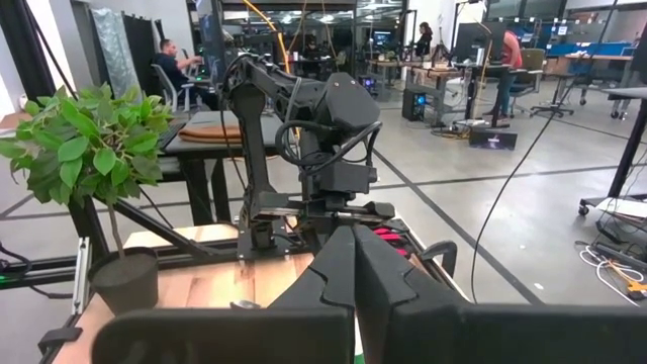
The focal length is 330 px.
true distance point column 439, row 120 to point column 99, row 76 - 509 cm
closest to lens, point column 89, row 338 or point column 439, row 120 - point column 89, row 338
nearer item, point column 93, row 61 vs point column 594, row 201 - point column 594, row 201
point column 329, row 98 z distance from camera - 37 cm
